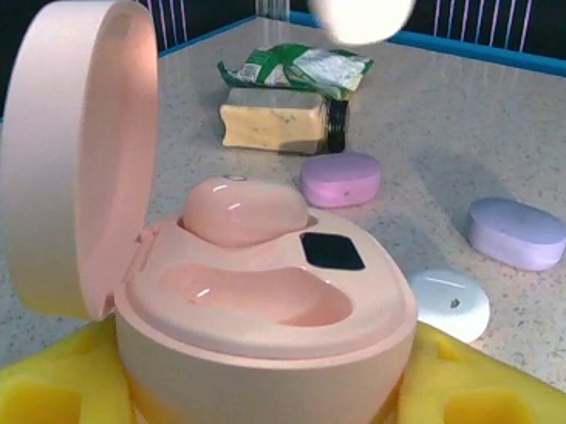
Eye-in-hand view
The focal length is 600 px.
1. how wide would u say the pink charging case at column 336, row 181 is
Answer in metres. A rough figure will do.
About 0.06 metres across.
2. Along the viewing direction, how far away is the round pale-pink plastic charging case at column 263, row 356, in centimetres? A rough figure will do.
Looks like 6 centimetres.
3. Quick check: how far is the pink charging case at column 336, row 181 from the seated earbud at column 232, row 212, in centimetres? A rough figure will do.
Best guess: 34 centimetres.
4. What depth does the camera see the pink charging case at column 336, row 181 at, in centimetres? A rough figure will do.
About 42 centimetres.
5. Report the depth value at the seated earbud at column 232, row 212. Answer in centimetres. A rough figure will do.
Maybe 9 centimetres.
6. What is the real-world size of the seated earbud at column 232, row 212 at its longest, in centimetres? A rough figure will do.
I'd put the seated earbud at column 232, row 212 at 2 centimetres.
